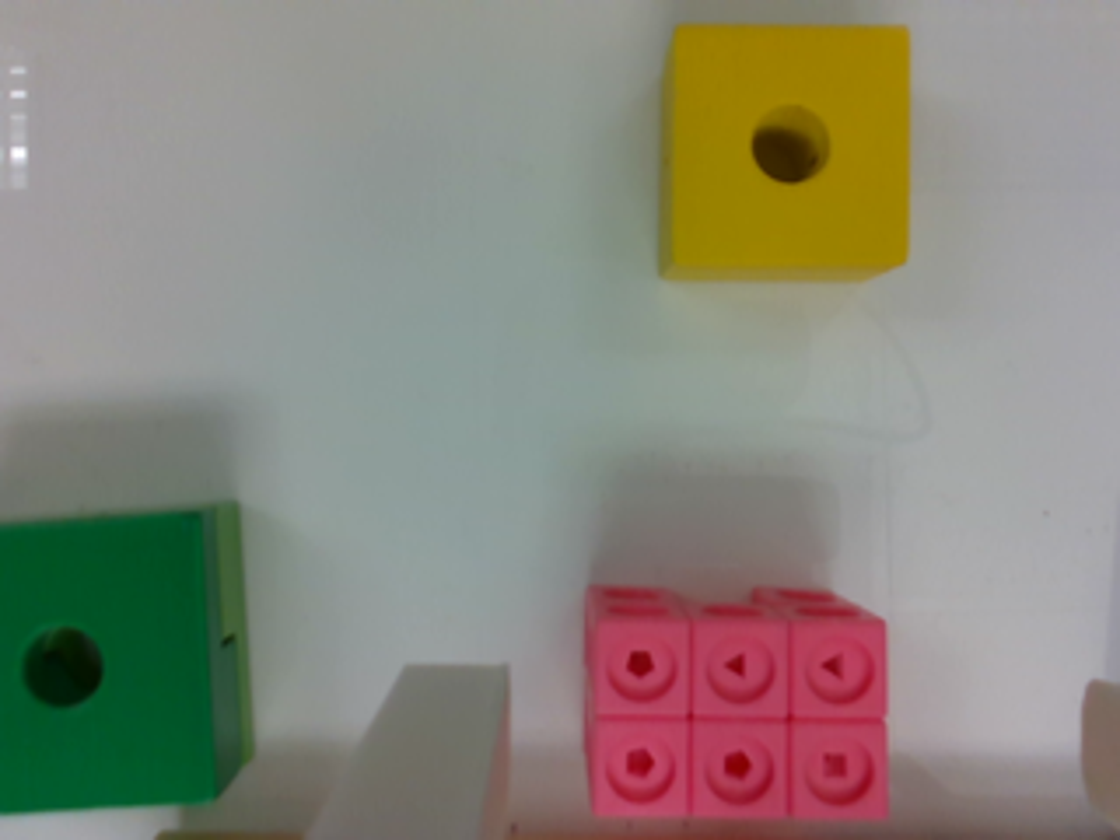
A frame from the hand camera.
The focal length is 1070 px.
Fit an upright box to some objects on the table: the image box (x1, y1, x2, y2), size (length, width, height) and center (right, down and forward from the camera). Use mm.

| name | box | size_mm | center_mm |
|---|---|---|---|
| pink block | [584, 588, 690, 718] | [21, 20, 37] | [16, 48, 233] |
| yellow cube | [662, 24, 910, 280] | [51, 50, 28] | [47, -56, 238] |

